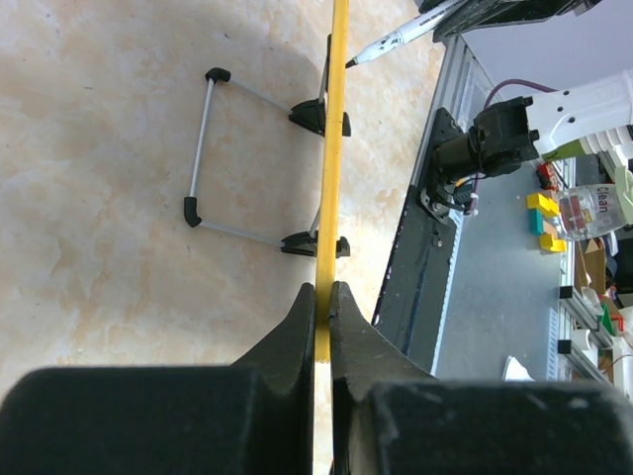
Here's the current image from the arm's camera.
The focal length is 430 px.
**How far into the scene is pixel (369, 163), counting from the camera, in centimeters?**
Roughly 54.7cm from the viewpoint.

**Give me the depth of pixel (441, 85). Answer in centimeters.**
It's about 71.8cm away.

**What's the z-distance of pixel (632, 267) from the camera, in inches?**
152.4in from the camera.

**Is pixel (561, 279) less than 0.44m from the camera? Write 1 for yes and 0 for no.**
0

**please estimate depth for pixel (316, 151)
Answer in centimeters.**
Roughly 48.2cm from the viewpoint.

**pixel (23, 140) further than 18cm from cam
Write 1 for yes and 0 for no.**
1

